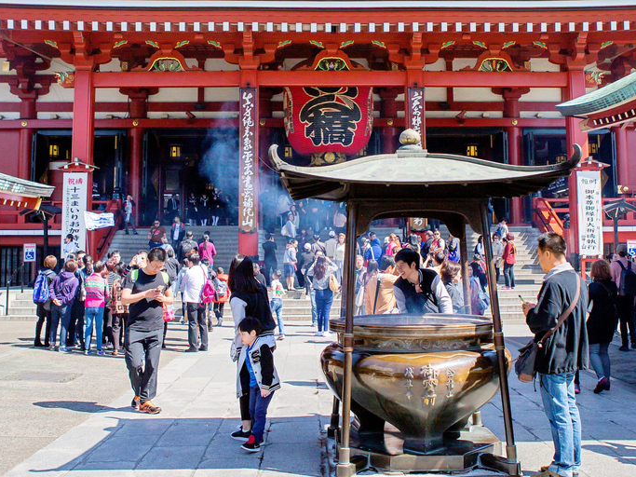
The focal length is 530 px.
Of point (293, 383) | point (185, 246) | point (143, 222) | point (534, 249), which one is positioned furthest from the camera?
point (143, 222)

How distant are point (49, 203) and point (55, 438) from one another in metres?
11.7

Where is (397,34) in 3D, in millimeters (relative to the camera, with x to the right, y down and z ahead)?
(1872, -4832, 12589)

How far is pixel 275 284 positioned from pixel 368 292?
4972mm

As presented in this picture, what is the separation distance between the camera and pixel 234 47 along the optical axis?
12907 millimetres

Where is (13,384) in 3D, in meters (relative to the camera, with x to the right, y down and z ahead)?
(-3.61, 1.73, 6.37)

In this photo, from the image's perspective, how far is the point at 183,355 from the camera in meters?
8.18

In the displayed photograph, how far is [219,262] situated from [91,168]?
3979 mm

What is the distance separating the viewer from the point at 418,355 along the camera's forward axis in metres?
3.43

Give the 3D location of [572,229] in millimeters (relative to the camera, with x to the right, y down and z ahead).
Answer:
(6073, -211, 12674)

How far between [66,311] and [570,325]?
7737 millimetres

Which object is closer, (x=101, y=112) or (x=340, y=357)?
(x=340, y=357)

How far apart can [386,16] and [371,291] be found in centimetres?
902

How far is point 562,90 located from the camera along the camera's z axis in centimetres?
1357

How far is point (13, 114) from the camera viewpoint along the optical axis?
16577mm

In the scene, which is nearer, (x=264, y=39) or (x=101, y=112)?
(x=264, y=39)

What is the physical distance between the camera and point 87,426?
4711mm

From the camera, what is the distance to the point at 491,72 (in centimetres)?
1294

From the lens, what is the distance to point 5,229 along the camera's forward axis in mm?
14983

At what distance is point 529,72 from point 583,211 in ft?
12.0

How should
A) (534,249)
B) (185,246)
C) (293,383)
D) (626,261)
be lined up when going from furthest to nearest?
1. (534,249)
2. (185,246)
3. (626,261)
4. (293,383)

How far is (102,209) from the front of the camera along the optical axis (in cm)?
1780

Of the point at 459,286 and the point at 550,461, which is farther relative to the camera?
the point at 459,286
